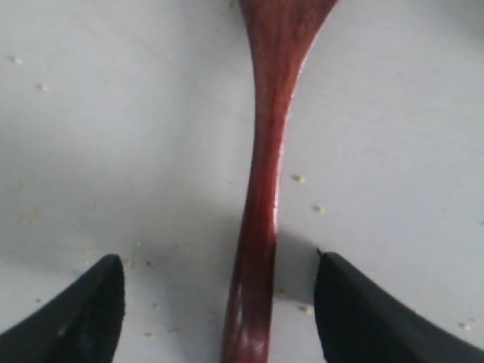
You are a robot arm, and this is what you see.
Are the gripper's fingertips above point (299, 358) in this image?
Yep.

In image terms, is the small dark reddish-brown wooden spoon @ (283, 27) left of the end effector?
Nope.

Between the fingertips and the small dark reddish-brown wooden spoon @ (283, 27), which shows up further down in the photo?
In the photo, the fingertips appear further down.

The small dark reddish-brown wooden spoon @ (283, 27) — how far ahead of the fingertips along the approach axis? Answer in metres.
Roughly 0.008 metres ahead of the tips.

